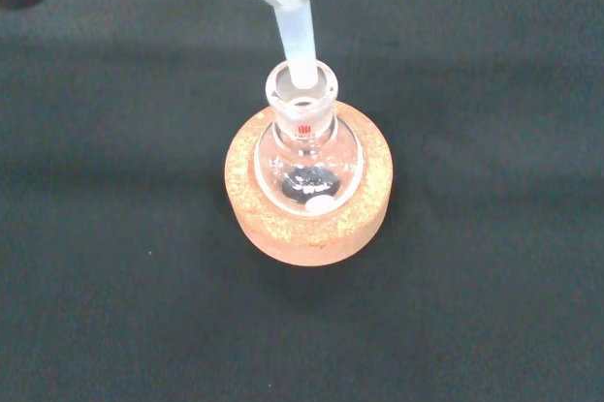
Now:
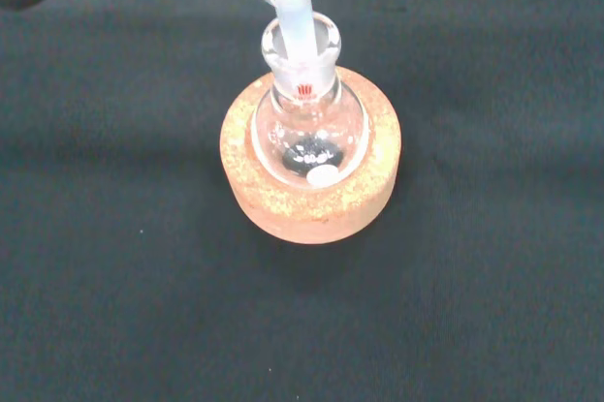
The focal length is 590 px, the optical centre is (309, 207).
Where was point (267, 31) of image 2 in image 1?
[270, 76]
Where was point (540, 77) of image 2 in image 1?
[523, 110]
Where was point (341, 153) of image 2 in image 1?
[337, 182]
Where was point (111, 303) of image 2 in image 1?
[120, 321]
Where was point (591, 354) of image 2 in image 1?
[567, 372]
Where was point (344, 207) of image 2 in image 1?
[339, 234]
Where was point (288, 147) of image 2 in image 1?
[288, 178]
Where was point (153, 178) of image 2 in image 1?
[160, 202]
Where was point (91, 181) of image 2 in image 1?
[102, 205]
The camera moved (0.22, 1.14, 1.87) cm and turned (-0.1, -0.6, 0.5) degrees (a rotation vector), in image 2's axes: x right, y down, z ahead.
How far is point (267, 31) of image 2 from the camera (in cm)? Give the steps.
Match in image 1: (270, 76)
Lens distortion: small
Corrected for the turn = (270, 76) rotated by (0.1, 0.6, -0.5) degrees = (275, 75)
Disparity in y = 75 - 31 = 44 px
Pixels from centre = 75 - 207 = -132 px
Depth = (focal length × move down - pixels from centre × move ahead) / disparity = (590 × 1.14 - (-132) × 1.87) / 44 = (672.6 - (-246.84)) / 44 = 919.44 / 44 = 20.9 cm
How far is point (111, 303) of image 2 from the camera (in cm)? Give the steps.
Match in image 1: (120, 321)
Lens distortion: small
Corrected for the turn = (120, 321) rotated by (0.1, 0.6, -0.5) degrees = (128, 321)
Disparity in y = 321 - 303 = 18 px
Pixels from centre = 321 - 207 = 114 px
Depth = (focal length × move down - pixels from centre × move ahead) / disparity = (590 × 1.14 - 114 × 1.87) / 18 = (672.6 - 213.18) / 18 = 459.42 / 18 = 25.5 cm
